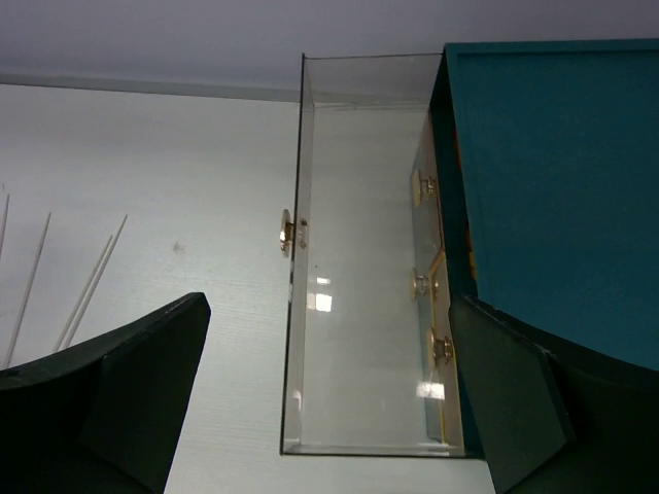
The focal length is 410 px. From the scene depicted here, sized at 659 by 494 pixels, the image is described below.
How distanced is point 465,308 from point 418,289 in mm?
375

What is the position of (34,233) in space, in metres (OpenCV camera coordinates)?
(-0.405, -0.017, 0.558)

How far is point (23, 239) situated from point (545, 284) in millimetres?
635

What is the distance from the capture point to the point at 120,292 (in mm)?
521

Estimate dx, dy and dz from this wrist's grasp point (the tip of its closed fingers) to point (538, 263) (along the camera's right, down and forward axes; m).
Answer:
(0.143, -0.008, 0.123)

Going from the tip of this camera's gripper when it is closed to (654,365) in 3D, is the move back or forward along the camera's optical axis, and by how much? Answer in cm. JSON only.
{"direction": "forward", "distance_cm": 9.6}

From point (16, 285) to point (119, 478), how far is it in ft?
1.87

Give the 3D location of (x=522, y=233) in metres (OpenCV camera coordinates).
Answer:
(0.137, -0.009, 0.281)

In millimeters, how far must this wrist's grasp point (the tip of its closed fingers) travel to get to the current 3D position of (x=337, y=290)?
363

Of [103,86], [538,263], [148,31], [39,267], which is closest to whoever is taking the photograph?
[538,263]

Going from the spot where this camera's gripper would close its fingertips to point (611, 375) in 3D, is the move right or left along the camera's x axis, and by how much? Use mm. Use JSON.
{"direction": "right", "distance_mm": 51}

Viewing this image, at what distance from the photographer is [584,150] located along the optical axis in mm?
306

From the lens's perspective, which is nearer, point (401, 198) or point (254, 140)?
point (401, 198)

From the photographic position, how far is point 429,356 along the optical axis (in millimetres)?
463

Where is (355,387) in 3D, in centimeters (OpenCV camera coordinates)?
(3.4, 16.4, 46.6)

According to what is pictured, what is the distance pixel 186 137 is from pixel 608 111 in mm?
526

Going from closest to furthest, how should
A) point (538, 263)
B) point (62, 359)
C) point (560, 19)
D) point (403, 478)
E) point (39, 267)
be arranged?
point (62, 359), point (538, 263), point (403, 478), point (560, 19), point (39, 267)

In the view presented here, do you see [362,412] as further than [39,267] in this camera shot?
No

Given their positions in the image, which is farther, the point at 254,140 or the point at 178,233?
the point at 254,140

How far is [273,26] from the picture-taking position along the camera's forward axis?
0.54 metres

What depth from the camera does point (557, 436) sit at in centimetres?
7.8

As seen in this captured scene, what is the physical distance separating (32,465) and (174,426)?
0.06 metres

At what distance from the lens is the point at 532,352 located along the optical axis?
0.287 ft

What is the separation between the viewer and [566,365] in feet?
0.25

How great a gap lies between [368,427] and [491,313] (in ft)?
1.25

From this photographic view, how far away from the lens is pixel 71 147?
2.006ft

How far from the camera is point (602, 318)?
257 millimetres
